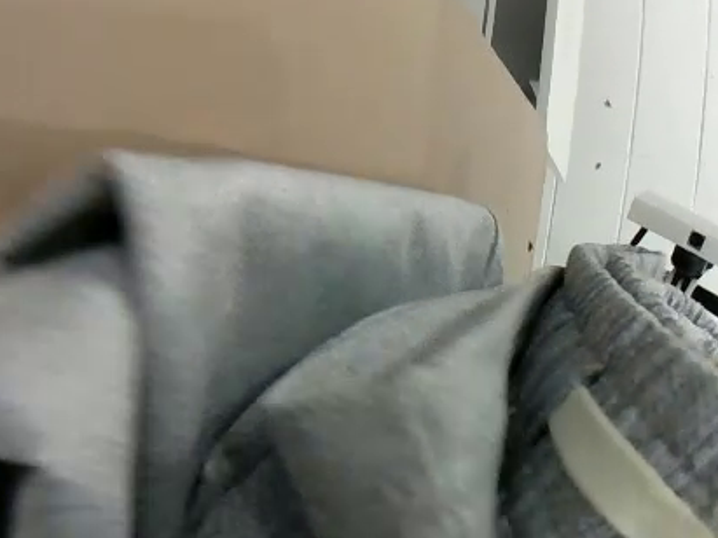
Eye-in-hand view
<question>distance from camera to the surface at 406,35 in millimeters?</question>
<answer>213</answer>
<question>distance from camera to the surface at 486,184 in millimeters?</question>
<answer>385</answer>
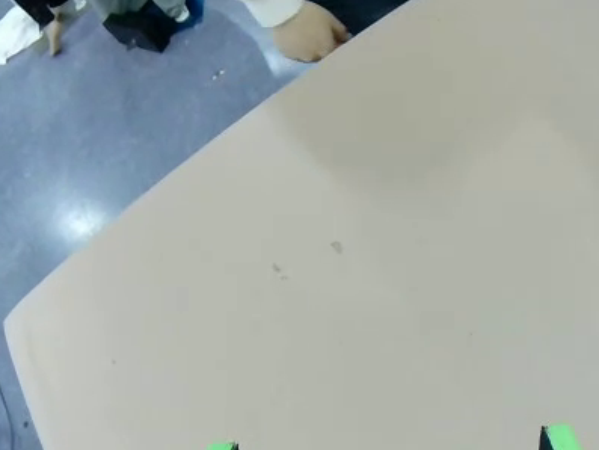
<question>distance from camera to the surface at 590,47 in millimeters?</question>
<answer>468</answer>
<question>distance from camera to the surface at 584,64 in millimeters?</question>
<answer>463</answer>
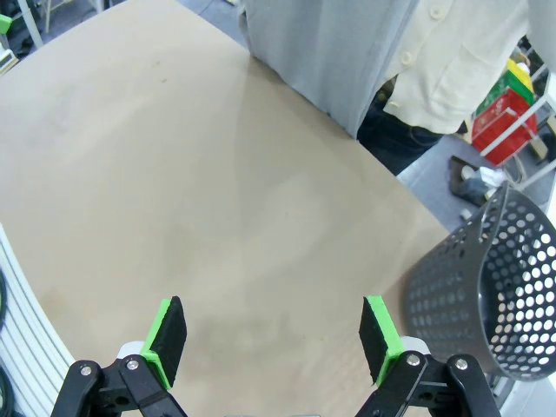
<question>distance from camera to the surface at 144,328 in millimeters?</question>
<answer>387</answer>
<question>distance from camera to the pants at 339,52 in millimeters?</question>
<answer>417</answer>
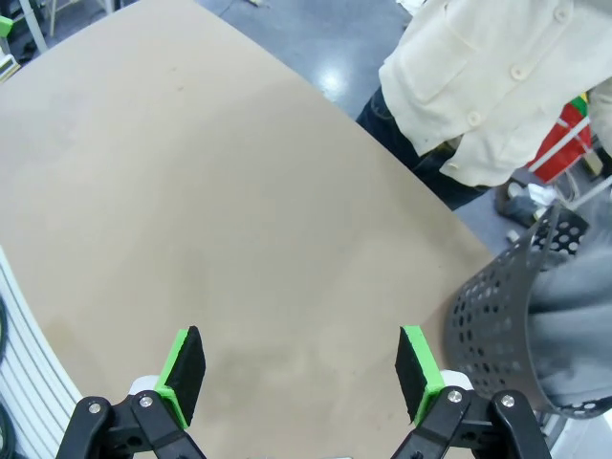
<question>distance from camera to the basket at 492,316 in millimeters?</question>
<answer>324</answer>
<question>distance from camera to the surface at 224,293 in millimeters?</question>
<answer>432</answer>
